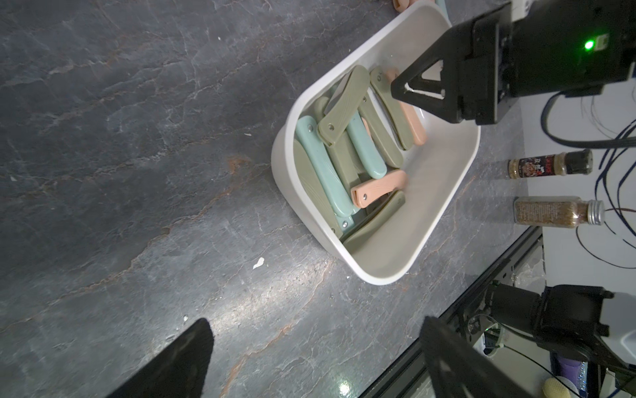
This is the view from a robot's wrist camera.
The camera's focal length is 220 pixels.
Input: Tell me if point <234, 71> is nearer to the camera than 30 cm.
Output: Yes
Input: Of point <347, 195> and point <150, 223>, which lies nearer to the camera?
Output: Point <150, 223>
Input: How far does the camera sit from point <161, 309>, in centimetres? No need to be exact.
Output: Approximately 16 cm
Input: Tell me the distance from the viewpoint to point <117, 116>. Measure in centimetres. No need to be exact.
Output: Approximately 15 cm
Input: Where along the depth axis is point <575, 224>, counting from the camera, in centimetres? No need to be exact.
Output: Approximately 40 cm
